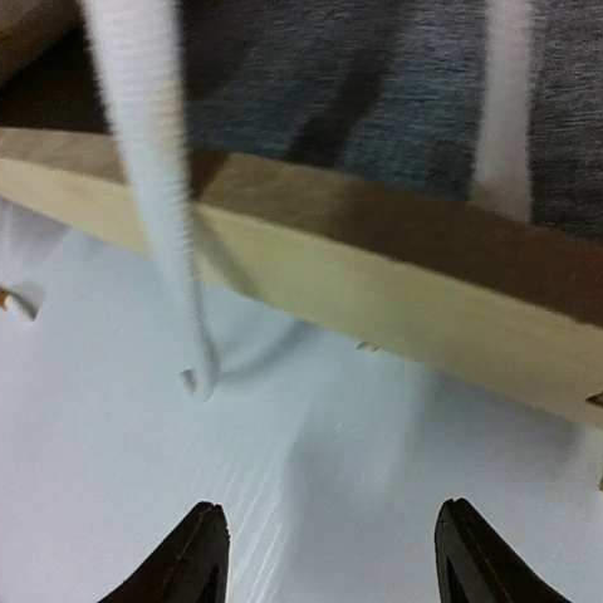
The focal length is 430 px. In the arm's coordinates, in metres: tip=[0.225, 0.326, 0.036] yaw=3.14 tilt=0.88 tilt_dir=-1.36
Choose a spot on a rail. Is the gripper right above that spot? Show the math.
Rail: pixel (445, 314)
Going straight down, the gripper lands at: (365, 507)
Error right in the picture ≈ 0.029 m
Error up in the picture ≈ 0.030 m
Picture right, in the arm's axes = (cos(yaw), sin(yaw)) = (cos(3.14), sin(3.14)) = (-1.000, 0.002)
Picture up, in the arm's axes = (-sin(yaw), cos(yaw)) = (-0.002, -1.000)
Move = error right × picture right + error up × picture up = 0.029 × (-1.000, 0.002) + 0.030 × (-0.002, -1.000) = (-0.029, -0.030) m
Goal = tip + move = (0.225, 0.326) + (-0.029, -0.030) = (0.196, 0.296) m
Length of the move = √((-0.029)² + (-0.030)²) = 0.042 m
Lined up (within 0.02 m)? 0.042 ≥ 0.02, so no
